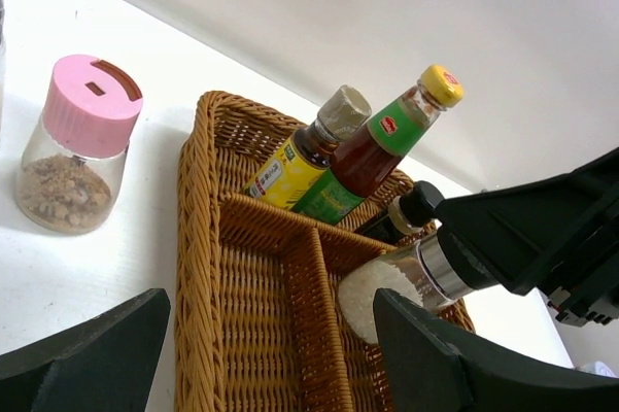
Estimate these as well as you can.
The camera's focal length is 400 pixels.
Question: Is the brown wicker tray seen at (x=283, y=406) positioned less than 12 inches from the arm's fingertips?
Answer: Yes.

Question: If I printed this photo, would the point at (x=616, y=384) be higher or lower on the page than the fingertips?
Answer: Lower.

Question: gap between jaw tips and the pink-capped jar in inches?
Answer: 6.3 inches.

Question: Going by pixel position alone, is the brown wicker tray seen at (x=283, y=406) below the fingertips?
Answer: Yes.

